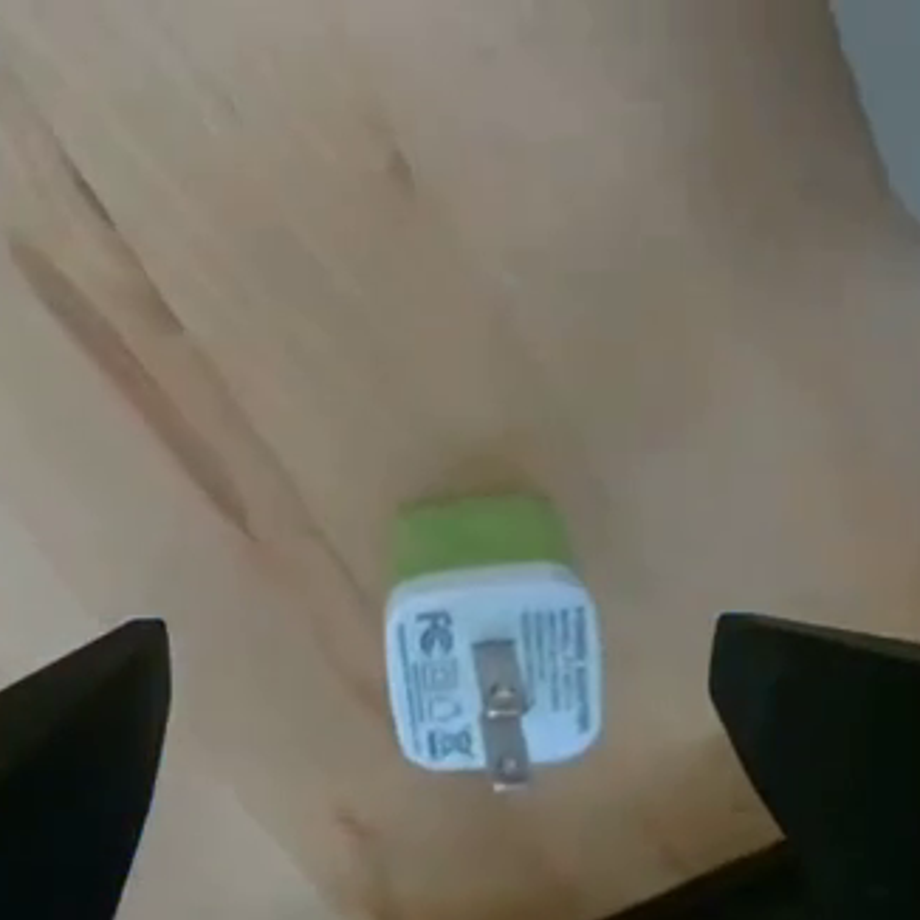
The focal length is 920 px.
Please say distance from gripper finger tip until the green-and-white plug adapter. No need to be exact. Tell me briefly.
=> roughly 3 cm
